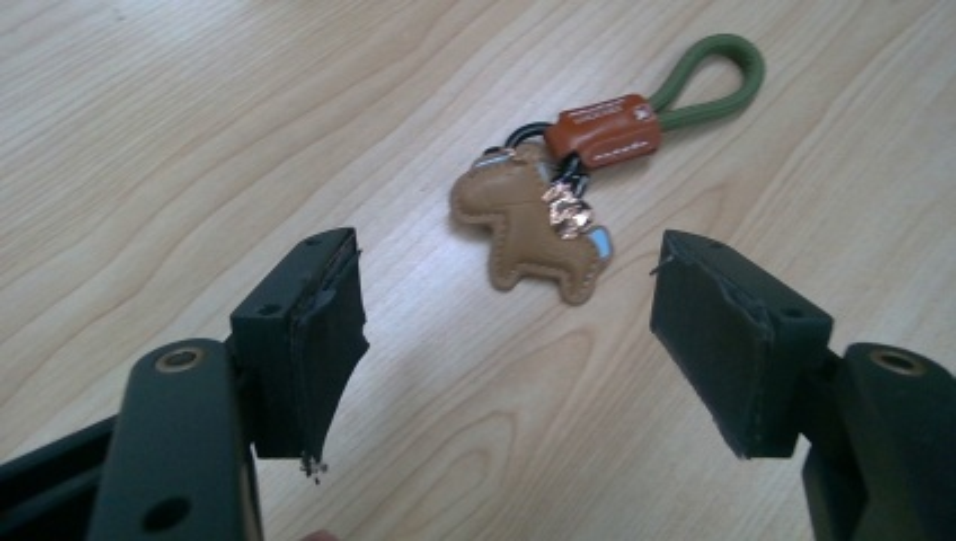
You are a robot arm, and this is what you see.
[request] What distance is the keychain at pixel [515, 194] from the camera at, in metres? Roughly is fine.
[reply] I'd say 0.16 metres.
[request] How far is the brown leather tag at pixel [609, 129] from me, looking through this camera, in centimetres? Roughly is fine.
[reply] Looks like 17 centimetres.
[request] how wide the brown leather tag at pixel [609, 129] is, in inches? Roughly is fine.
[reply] My estimate is 1 inch.
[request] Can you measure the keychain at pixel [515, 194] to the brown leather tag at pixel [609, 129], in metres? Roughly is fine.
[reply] About 0.04 metres, straight-line.
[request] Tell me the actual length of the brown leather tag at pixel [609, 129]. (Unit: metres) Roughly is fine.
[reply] 0.04 metres, roughly.
